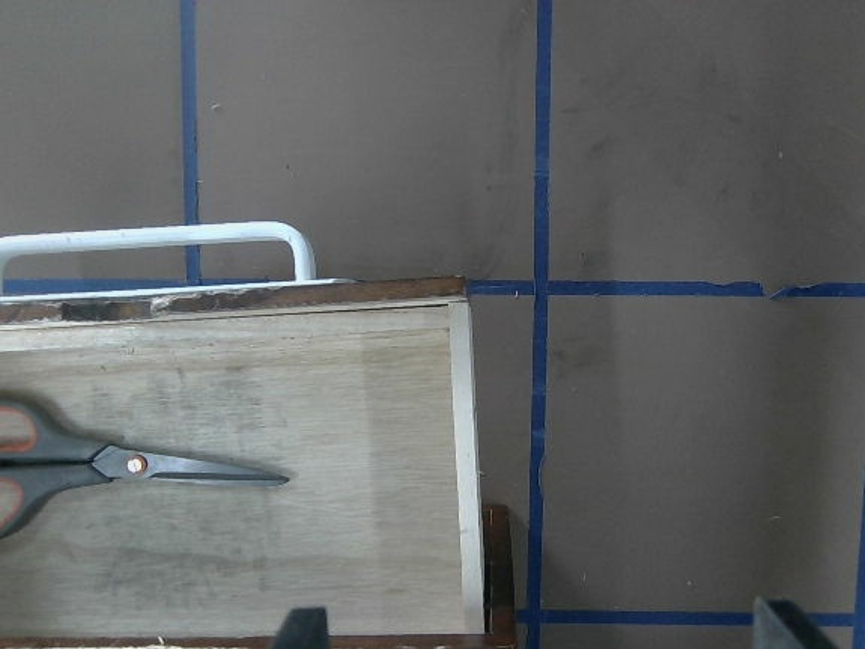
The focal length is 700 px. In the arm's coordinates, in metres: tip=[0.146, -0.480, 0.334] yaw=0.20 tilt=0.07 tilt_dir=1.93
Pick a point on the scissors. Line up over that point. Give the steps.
Scissors: pixel (45, 460)
Spot straight below the gripper: (511, 427)
Error right in the picture ≈ -0.249 m
Error up in the picture ≈ 0.005 m, after correcting for the viewing angle (in raw pixels, the point is below the landing spot)
Picture right, in the arm's axes = (cos(yaw), sin(yaw)) = (cos(0.20), sin(0.20)) = (0.980, 0.199)
Picture up, in the arm's axes = (-sin(yaw), cos(yaw)) = (-0.199, 0.980)
Move = error right · picture right + error up · picture up = -0.249 · (0.980, 0.199) + 0.005 · (-0.199, 0.980) = (-0.245, -0.045) m
Target = tip + move = (0.146, -0.480) + (-0.245, -0.045) = (-0.099, -0.525) m
Distance to move = √((-0.245)² + (-0.045)²) = 0.249 m
Lined up to begin with (within 0.02 m)? 0.249 ≥ 0.02, so no
